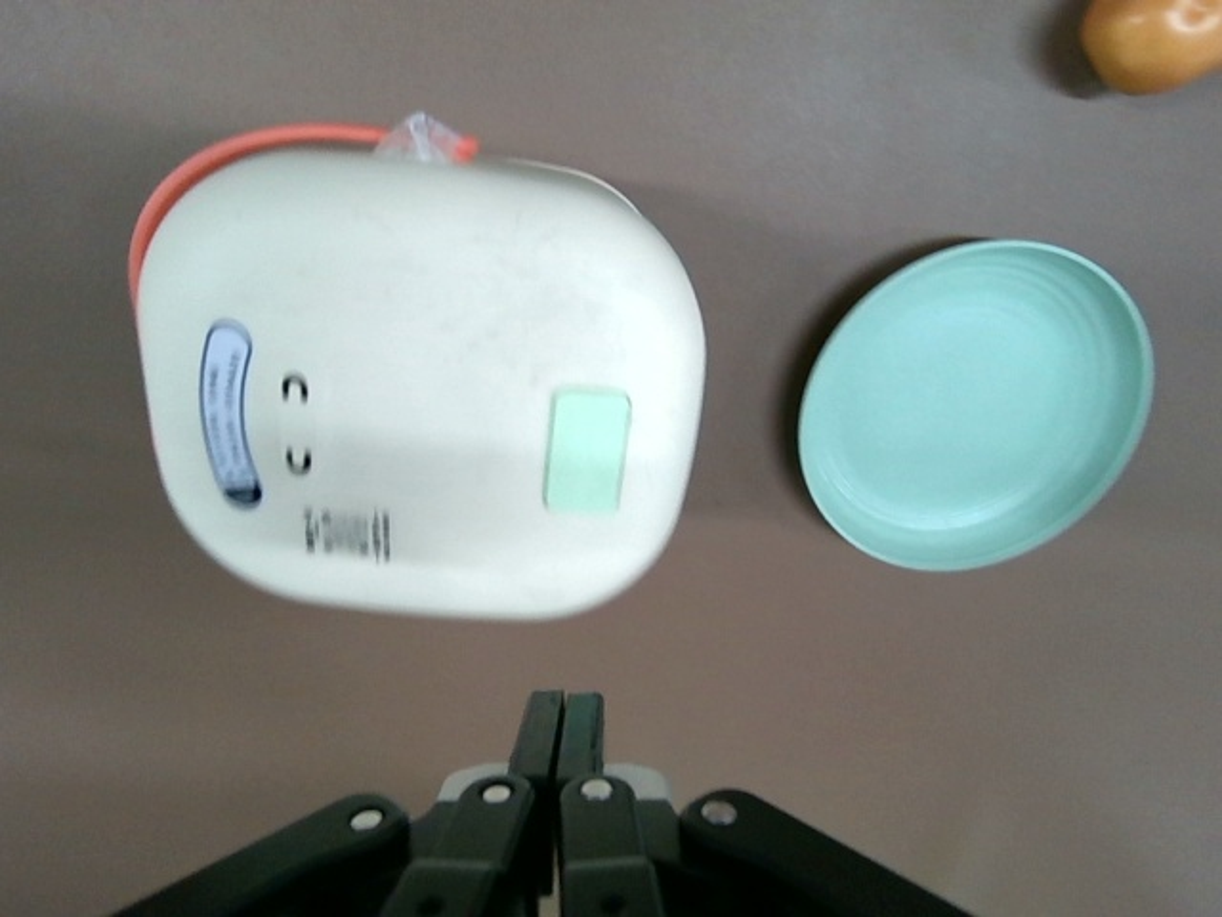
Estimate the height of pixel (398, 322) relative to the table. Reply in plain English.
Measured up from the table, pixel (398, 322) is at 186mm.

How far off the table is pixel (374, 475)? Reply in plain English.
Pixel (374, 475) is 187mm above the table.

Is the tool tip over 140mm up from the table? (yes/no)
Yes.

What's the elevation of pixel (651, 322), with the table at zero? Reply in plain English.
Relative to the table, the height of pixel (651, 322) is 180mm.

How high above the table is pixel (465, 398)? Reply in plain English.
Pixel (465, 398) is 186mm above the table.

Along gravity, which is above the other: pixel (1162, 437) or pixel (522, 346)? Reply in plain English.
Of pixel (1162, 437) and pixel (522, 346), pixel (522, 346) is higher.

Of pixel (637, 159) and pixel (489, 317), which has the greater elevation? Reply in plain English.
The one that's higher is pixel (489, 317).

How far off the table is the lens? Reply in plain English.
The lens's height over the table is 409mm.

